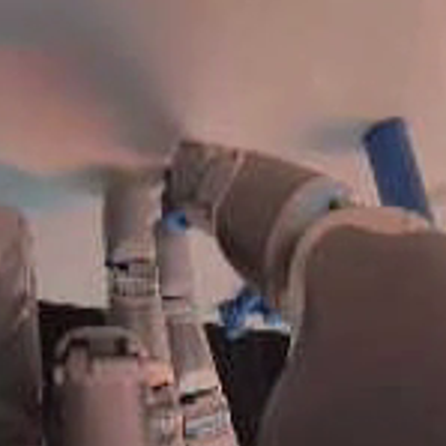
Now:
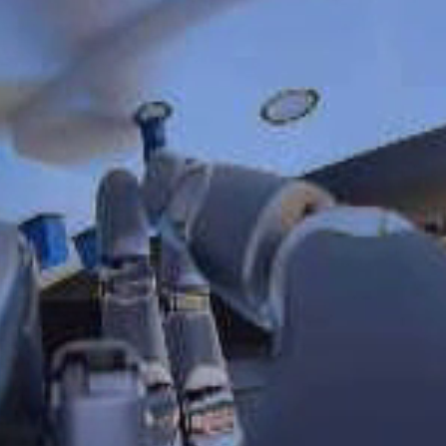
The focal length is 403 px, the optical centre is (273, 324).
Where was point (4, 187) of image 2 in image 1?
[441, 214]
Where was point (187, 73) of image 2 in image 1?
out of view
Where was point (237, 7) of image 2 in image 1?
out of view
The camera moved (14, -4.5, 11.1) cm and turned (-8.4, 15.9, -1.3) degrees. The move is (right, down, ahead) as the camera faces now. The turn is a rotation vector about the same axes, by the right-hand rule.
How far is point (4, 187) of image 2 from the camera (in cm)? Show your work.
In image 1: (441, 214)
Lens distortion: too large to triangulate
Depth ≈ 12.9 cm
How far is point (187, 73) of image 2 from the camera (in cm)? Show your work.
In image 1: out of view, so can't triangulate
Depth ≈ 10.5 cm
